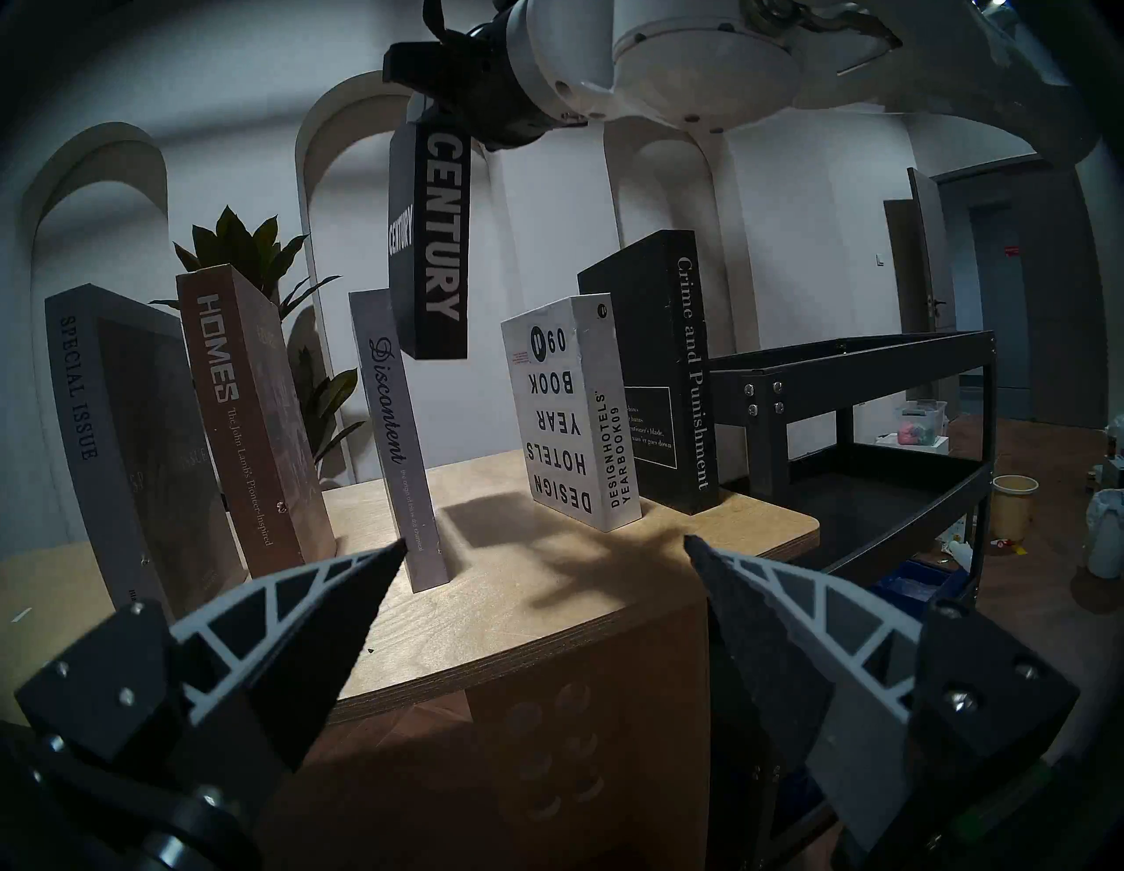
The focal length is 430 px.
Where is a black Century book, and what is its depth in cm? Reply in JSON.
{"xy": [433, 244], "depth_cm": 34.1}
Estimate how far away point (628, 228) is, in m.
2.100
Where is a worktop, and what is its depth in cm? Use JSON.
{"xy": [548, 609], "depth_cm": 28.9}
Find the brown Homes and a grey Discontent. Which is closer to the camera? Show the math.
Brown Homes: at (227, 390), depth ~ 27.4 cm
Grey Discontent: at (396, 437), depth ~ 32.4 cm
Comparison: 27.4 < 32.4
Closer: brown Homes
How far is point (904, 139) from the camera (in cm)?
299.1
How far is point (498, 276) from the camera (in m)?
1.880
